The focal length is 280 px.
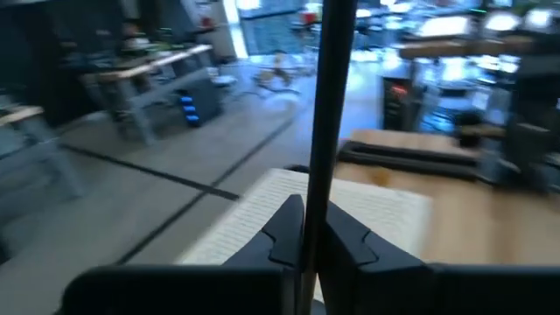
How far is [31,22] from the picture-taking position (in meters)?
3.69

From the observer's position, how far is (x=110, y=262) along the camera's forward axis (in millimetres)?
1830

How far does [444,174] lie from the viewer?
2.087ft

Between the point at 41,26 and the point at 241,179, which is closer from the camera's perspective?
the point at 241,179

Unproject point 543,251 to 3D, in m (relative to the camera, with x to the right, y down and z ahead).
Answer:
(0.409, 0.142, 0.438)

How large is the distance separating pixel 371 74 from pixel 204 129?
263.3 centimetres

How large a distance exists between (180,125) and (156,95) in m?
0.61

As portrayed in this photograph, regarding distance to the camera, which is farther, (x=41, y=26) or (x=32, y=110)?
(x=41, y=26)

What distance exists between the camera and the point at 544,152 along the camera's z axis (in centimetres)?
50.8

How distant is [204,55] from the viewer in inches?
161.10

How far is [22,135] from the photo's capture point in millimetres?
2304

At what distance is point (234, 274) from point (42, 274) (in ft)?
8.25

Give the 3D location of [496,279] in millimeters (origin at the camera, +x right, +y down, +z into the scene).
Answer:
(27, 15, 35)

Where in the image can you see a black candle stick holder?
(325, 114)

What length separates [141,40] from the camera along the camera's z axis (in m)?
3.56

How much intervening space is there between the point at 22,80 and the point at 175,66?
6.578 feet

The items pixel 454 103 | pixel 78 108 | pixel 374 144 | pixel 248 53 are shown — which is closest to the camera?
pixel 374 144

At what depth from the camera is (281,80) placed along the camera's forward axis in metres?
4.28
